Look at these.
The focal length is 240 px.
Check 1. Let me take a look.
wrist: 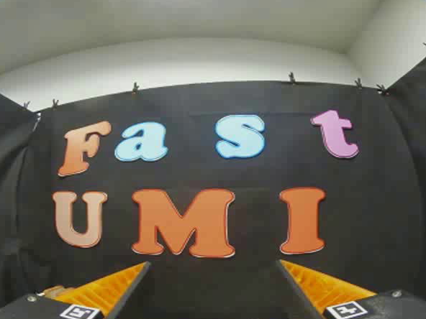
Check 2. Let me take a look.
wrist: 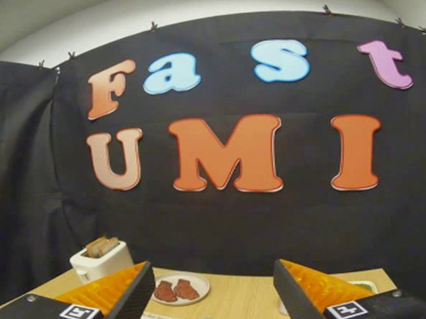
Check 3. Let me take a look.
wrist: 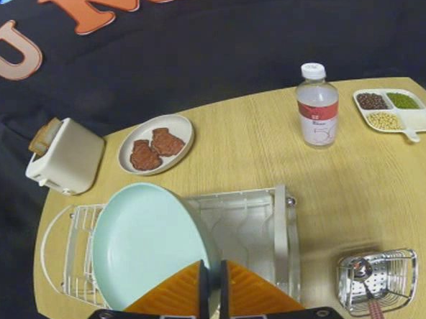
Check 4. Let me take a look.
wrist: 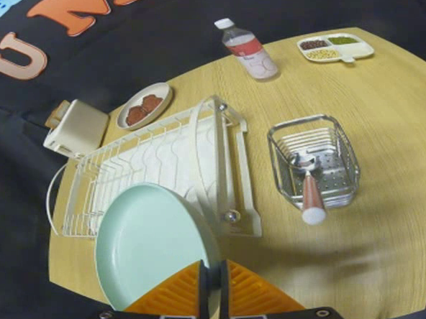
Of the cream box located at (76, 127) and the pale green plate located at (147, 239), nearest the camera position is the pale green plate.
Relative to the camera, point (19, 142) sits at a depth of 84.4 cm.
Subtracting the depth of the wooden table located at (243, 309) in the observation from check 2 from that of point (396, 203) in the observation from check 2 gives 8.5 cm.
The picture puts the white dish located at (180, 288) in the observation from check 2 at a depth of 61.6 cm.
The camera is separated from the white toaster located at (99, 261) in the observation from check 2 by 56.4 cm.
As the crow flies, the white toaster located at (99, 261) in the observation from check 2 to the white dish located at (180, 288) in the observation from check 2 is 26.4 cm.
